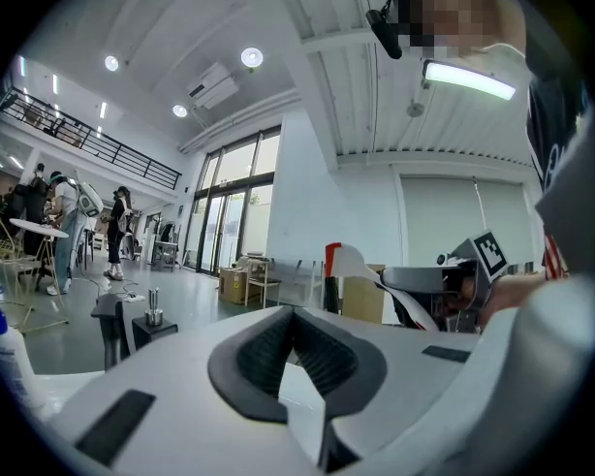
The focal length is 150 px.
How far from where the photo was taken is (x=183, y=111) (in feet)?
9.30

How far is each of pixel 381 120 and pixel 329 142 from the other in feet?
2.61

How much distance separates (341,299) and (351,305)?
176mm

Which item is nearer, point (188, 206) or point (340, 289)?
point (340, 289)

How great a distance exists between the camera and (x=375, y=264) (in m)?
2.04

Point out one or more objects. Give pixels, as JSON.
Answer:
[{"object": "squeegee", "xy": [347, 265]}]

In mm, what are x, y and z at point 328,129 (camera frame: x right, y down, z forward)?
(399, -1372, 1564)

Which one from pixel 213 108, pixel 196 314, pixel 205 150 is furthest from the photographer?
pixel 205 150

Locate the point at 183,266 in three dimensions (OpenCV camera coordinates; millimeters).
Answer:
(-3715, 970, 4018)

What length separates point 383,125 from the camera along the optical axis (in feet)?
5.13

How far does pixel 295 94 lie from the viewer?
2723mm

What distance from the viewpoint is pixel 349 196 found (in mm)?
2320

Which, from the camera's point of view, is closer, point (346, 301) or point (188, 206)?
point (346, 301)

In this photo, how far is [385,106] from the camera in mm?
1256

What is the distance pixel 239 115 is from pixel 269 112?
37.76 inches

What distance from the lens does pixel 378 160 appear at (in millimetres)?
2115

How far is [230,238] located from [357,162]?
3.31 metres

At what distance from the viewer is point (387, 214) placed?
6.844 ft
